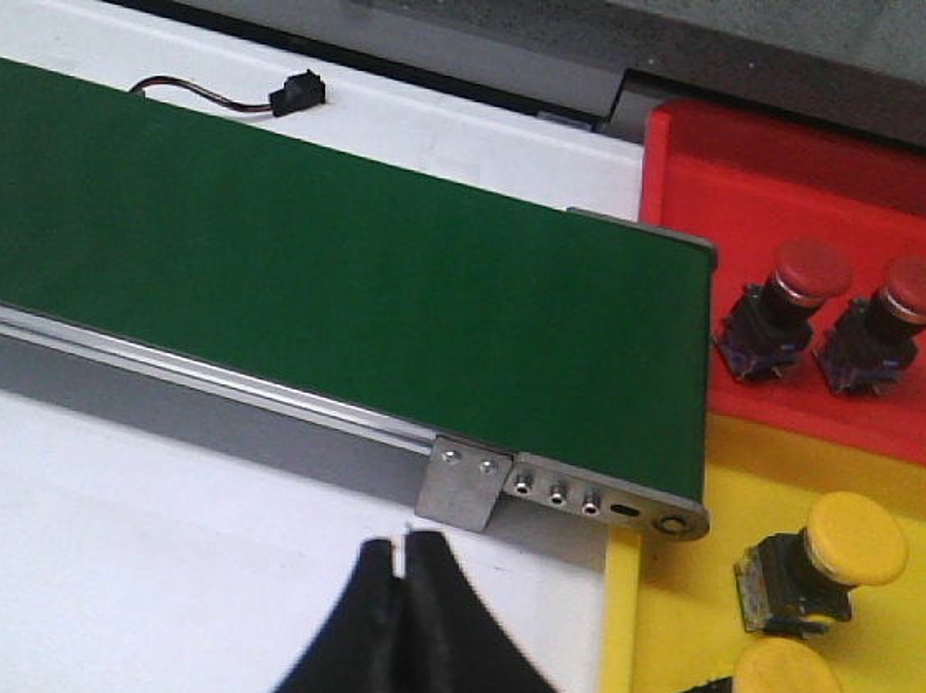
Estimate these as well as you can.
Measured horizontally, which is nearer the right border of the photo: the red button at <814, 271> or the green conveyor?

the red button

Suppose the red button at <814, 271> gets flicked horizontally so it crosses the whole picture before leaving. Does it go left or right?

left

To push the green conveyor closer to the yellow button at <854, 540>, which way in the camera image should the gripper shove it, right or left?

right

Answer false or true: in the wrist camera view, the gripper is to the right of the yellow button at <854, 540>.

false

